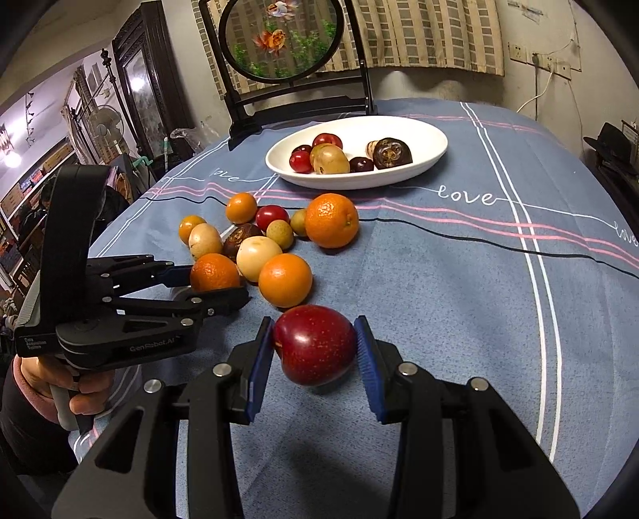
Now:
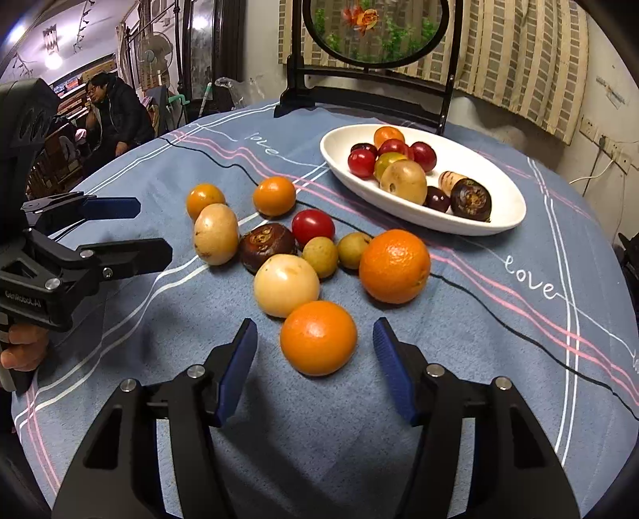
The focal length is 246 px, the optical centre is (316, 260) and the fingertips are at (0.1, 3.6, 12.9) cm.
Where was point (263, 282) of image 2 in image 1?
[240, 258]
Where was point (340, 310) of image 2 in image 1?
[292, 255]
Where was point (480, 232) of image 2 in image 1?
[404, 175]
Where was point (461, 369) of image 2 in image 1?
[406, 274]
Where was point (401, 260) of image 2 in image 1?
[326, 211]
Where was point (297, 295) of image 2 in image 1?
[263, 257]
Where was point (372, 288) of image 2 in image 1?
[318, 240]
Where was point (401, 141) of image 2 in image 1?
[327, 133]
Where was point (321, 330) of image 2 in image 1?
[283, 270]
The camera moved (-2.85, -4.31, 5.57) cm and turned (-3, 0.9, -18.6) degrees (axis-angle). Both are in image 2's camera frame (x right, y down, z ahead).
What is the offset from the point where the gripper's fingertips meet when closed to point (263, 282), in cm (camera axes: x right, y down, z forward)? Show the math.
Match in image 1: (240, 258)
Lens distortion: small
Without the rotation = (240, 258) rotated by (3, -0.9, 18.6) degrees = (242, 220)
Shift in y = 220 - 282 = -62 px
Pixels from centre = 220 - 260 = -40 px
Depth = (focal length × move down - pixels from centre × move ahead) / shift = (246 × (-4.31) - (-40) × 5.57) / (-62) = (-1060.26 - (-222.8)) / (-62) = -837.46 / (-62) = 13.5 cm
Right of the camera = (x - centre x) × depth / focal length = (263 - 316) × 13.5 / 246 = -2.9 cm
Down from the camera = (y - centre y) × depth / focal length = (282 - 260) × 13.5 / 246 = 1.2 cm
Offset = (right, down, depth) - fingertips = (-2.9, 1.2, 13.5) - (0.1, 3.6, 12.9) = (-3.0, -2.4, 0.6) cm
Would the fingertips close on that exact spot? no
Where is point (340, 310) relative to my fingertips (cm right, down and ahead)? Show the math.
Match in image 1: (292, 255)
Lens distortion: small
Without the rotation = (292, 255) rotated by (3, -0.9, 18.6) degrees = (293, 234)
Shift in y = 234 - 310 = -76 px
Pixels from centre = 234 - 260 = -26 px
Depth = (focal length × move down - pixels from centre × move ahead) / shift = (246 × (-4.31) - (-26) × 5.57) / (-76) = (-1060.26 - (-144.82)) / (-76) = -915.44 / (-76) = 12.0 cm
Right of the camera = (x - centre x) × depth / focal length = (340 - 316) × 12.0 / 246 = 1.2 cm
Down from the camera = (y - centre y) × depth / focal length = (310 - 260) × 12.0 / 246 = 2.4 cm
Offset = (right, down, depth) - fingertips = (1.2, 2.4, 12.0) - (0.1, 3.6, 12.9) = (1.1, -1.2, -0.9) cm
Would the fingertips close on that exact spot? maybe
